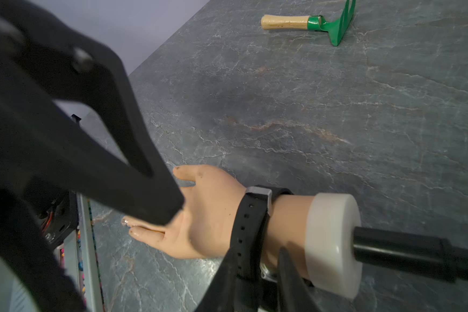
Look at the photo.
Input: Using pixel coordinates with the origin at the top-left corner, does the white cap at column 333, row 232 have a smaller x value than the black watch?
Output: no
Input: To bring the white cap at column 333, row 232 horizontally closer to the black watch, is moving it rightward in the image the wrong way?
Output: yes
